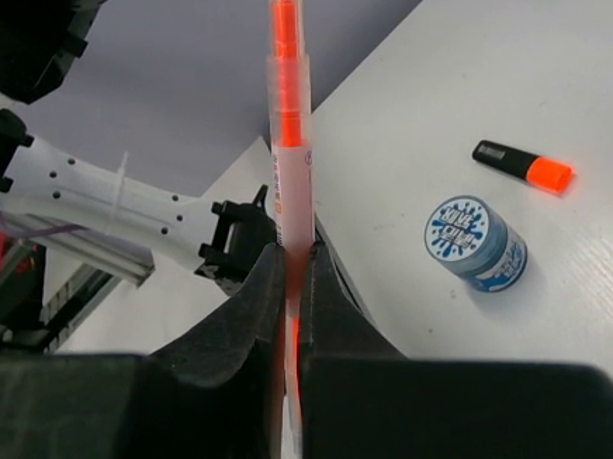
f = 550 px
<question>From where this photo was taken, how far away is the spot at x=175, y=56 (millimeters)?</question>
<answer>738 mm</answer>
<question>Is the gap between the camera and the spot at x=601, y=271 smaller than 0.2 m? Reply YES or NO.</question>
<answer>NO</answer>
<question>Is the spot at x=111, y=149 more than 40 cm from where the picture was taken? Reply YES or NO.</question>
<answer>YES</answer>
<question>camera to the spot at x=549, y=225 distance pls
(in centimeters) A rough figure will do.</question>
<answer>48 cm</answer>
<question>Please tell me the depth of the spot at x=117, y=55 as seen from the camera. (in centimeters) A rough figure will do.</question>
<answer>71 cm</answer>
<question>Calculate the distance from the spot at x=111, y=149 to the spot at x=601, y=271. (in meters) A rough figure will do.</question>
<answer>0.65 m</answer>
